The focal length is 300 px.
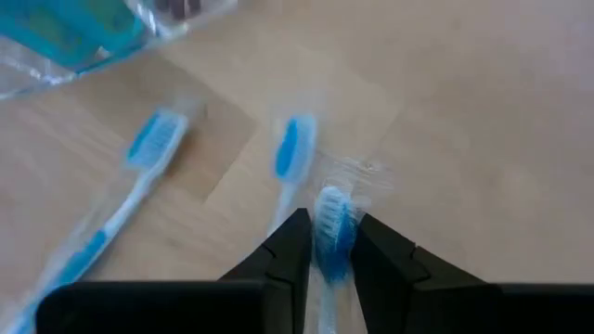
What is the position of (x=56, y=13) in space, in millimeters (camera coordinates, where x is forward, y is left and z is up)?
(125, 103, 65)

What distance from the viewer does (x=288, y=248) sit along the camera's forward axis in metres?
0.072

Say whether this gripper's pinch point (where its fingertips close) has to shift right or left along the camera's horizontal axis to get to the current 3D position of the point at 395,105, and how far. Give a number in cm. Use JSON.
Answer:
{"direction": "right", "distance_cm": 3.5}

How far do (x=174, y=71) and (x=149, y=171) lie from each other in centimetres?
5.4

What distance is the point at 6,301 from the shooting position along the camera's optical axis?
0.143 metres

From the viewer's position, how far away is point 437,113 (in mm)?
136

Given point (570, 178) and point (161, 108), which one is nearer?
point (570, 178)

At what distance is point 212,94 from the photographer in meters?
0.151

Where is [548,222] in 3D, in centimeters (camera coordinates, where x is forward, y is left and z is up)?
(12.2, -10.3, -2.3)

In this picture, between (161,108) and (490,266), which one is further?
(161,108)

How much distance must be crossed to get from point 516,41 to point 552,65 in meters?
0.019

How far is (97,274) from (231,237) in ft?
0.221

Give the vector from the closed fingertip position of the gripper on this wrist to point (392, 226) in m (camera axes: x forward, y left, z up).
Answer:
(0.019, -0.030, -0.007)

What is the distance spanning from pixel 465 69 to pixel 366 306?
0.116 meters

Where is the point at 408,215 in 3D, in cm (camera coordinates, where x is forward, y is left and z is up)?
(12.9, -4.8, -2.1)

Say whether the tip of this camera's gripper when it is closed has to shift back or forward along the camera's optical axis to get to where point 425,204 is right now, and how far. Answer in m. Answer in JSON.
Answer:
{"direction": "forward", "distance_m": 0.020}

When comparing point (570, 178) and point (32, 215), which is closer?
point (570, 178)

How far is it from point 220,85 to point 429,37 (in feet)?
0.345

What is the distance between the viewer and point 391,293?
66 mm

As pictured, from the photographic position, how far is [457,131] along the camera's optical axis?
0.133 metres

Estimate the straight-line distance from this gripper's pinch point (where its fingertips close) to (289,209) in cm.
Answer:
2.8

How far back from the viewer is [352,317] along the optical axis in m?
0.119

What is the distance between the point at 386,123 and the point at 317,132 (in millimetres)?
32

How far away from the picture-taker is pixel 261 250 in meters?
0.072

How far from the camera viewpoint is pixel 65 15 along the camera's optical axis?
0.128m
